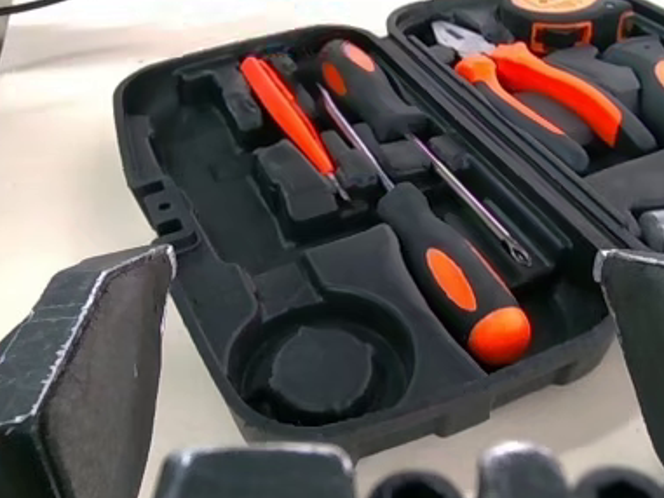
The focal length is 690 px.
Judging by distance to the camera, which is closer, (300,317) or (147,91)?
(300,317)

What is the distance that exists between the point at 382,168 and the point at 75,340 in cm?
23.3

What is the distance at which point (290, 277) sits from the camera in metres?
0.247

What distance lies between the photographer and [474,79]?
33.2 centimetres

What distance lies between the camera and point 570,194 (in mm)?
259

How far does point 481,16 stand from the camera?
388mm

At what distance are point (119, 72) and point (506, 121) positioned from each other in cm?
23.9

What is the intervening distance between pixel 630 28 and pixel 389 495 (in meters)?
0.376

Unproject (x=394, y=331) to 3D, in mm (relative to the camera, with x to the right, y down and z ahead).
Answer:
(20, 26, 222)

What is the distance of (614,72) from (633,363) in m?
0.271

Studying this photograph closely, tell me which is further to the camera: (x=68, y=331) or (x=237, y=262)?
(x=237, y=262)

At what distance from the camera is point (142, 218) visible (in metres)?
0.311

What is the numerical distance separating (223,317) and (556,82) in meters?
0.198

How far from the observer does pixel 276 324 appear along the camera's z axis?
23.0 cm

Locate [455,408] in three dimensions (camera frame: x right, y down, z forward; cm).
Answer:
(3.5, 4.5, 19.5)

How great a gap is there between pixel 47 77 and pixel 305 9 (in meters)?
0.172

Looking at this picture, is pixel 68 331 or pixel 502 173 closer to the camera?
pixel 68 331

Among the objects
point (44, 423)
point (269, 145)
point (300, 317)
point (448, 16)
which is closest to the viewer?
point (44, 423)

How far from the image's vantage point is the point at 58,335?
67 millimetres

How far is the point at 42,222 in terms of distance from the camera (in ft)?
1.021

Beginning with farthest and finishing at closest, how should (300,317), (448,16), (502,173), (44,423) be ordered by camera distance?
1. (448,16)
2. (502,173)
3. (300,317)
4. (44,423)

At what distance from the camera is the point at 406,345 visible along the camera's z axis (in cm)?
21.7

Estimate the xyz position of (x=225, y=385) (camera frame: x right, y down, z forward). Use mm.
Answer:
(-31, 40, 202)
